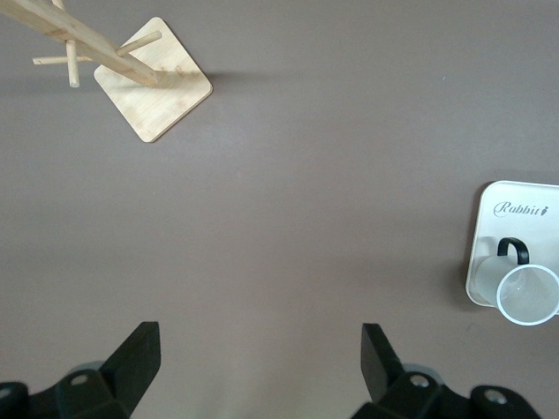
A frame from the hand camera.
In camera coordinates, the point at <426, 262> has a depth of 0.606m.
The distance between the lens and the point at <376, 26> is 0.571m.
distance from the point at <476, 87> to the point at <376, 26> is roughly 0.196m
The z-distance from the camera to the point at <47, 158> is 0.646m.
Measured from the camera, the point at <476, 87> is 0.568m away.
